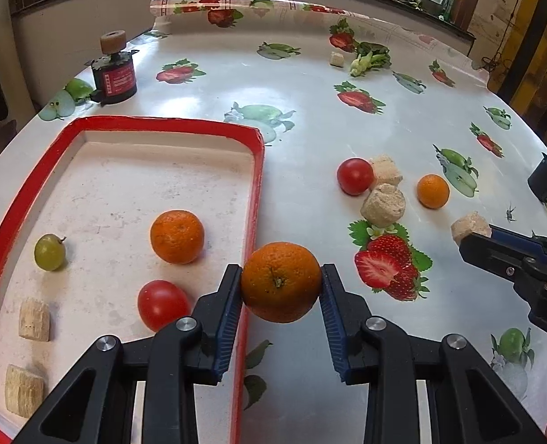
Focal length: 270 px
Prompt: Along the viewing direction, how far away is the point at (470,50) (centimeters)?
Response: Maybe 95.7 centimeters.

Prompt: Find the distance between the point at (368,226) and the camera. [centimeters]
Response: I'd estimate 22.5 centimeters.

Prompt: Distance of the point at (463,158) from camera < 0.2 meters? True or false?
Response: False.

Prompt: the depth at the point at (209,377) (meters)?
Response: It's about 0.071 meters away.

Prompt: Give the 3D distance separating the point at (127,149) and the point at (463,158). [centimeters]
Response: It comes to 42.4 centimeters.

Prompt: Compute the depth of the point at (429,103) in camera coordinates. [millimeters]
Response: I'd estimate 402 millimeters.

